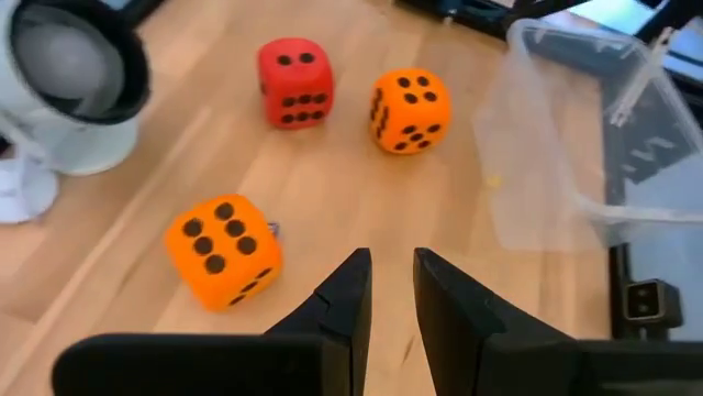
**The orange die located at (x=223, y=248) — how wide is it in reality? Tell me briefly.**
About 8.5 cm across.

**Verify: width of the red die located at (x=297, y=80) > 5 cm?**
yes

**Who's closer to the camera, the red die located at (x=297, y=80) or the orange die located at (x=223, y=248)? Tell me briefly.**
the orange die

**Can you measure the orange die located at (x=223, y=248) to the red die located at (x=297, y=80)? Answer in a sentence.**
The distance is about 22.6 cm.

